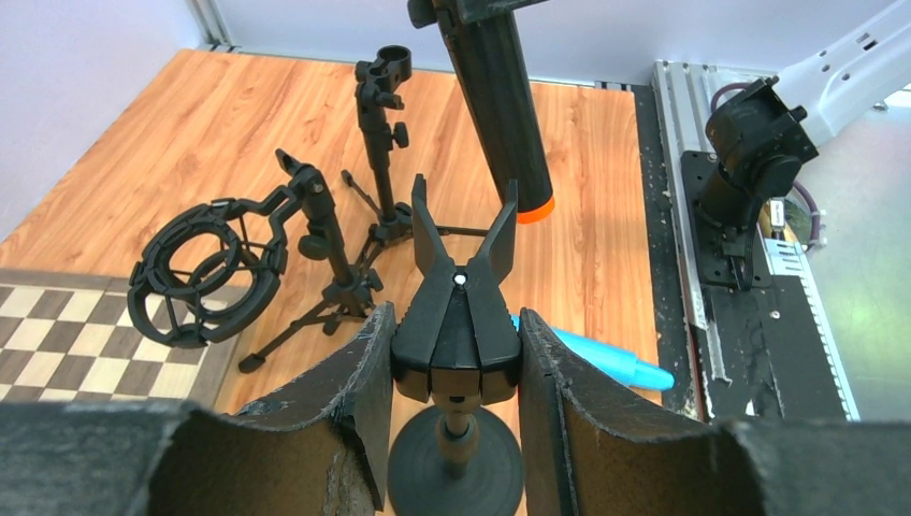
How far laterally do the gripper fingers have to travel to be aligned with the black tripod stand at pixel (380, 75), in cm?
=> Left by 6 cm.
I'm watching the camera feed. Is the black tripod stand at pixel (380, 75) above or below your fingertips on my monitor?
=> Above.
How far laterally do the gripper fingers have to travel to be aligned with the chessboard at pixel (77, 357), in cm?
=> Left by 34 cm.
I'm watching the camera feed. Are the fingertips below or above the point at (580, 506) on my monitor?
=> Above.
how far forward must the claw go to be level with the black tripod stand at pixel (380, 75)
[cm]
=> 26 cm.
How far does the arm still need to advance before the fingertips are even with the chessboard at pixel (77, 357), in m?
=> 0.11 m.
